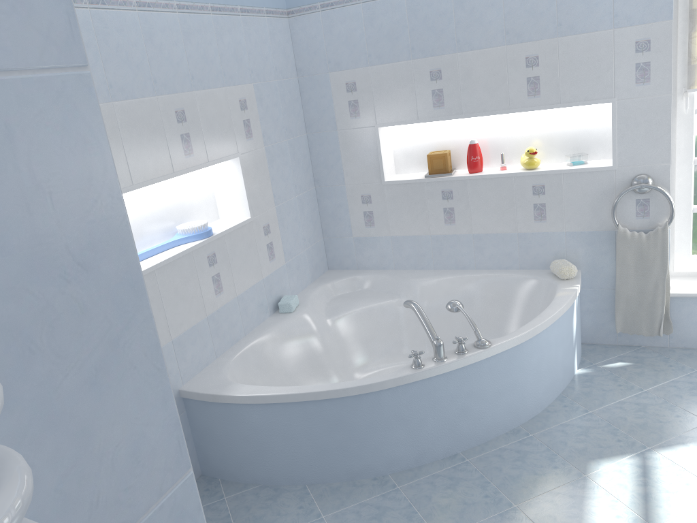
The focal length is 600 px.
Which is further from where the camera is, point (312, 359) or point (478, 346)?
point (312, 359)

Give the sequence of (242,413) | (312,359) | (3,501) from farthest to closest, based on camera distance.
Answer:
1. (312,359)
2. (242,413)
3. (3,501)

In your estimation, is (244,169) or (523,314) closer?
(244,169)

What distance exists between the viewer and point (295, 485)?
2597 mm

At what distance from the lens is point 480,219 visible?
11.3ft

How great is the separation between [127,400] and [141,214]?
239 cm

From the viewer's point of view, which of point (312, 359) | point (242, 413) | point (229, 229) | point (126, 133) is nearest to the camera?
point (126, 133)

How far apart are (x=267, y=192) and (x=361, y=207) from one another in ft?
2.20

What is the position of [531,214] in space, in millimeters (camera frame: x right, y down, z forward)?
(1006, -257, 3322)

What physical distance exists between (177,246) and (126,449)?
2.38m

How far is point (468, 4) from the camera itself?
310 cm

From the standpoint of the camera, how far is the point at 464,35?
3.16 metres

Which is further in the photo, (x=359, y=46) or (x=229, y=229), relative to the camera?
(x=359, y=46)

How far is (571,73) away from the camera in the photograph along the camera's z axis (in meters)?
3.02

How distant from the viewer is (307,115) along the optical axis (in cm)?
366

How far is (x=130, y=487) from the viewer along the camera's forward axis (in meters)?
0.46

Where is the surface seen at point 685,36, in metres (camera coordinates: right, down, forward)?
(1.64, -1.09, 2.94)

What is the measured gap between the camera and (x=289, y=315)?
3.28 metres

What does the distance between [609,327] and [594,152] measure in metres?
0.97

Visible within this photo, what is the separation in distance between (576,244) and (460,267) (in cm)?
66

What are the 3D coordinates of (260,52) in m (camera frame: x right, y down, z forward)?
(-0.47, -1.12, 3.24)

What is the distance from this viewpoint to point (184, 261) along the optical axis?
2.67 m

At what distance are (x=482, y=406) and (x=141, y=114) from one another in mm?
1891
